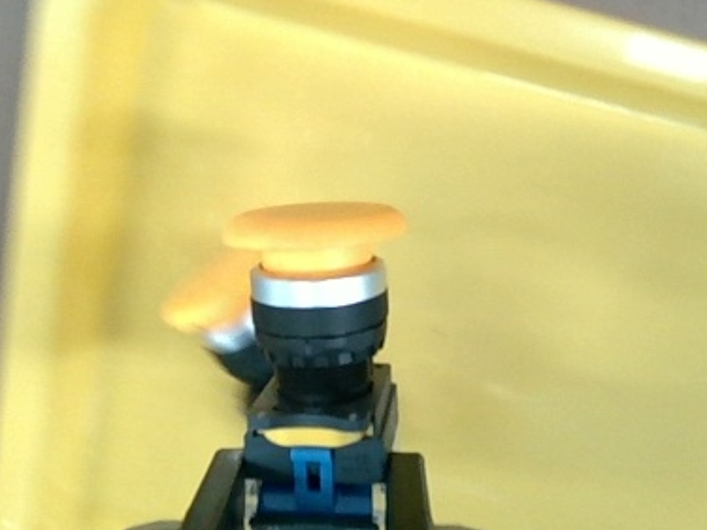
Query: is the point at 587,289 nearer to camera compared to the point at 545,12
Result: no
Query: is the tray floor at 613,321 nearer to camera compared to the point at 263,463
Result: no
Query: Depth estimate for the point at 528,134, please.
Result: 23.9 centimeters or so.
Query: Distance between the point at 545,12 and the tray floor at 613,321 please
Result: approx 11.6 centimeters
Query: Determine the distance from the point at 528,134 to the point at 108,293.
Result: 15.5 centimeters
